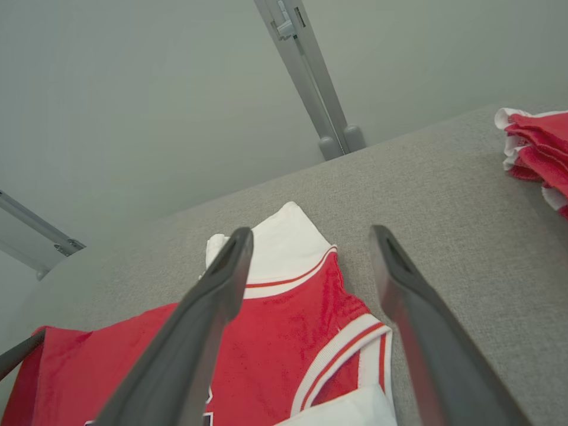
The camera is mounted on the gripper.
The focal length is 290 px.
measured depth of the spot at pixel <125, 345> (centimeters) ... 31.4
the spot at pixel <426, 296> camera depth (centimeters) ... 7.3
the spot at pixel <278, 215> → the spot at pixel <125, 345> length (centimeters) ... 21.5
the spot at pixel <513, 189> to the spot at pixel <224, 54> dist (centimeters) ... 56.3
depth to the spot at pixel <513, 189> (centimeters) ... 23.3
